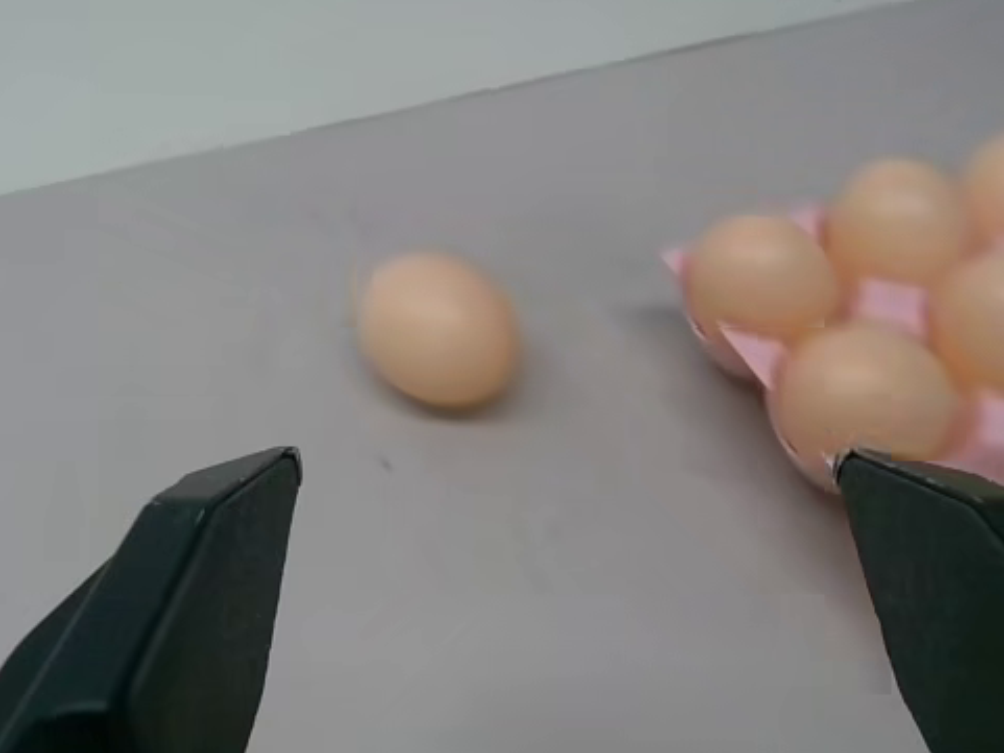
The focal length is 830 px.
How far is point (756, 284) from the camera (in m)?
0.21
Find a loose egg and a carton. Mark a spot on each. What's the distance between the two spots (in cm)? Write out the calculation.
Loose egg: at (437, 330), depth ≈ 20.8 cm
Carton: at (752, 355), depth ≈ 20.9 cm
Offset across the image ≈ 8.0 cm
Depth offset = 20.9 - 20.8 = 0.1 cm
Distance = √(offset across the image² + depth offset²) = √(8.0² + 0.1²) = 8.0 cm
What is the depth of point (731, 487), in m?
0.22
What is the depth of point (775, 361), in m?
0.21
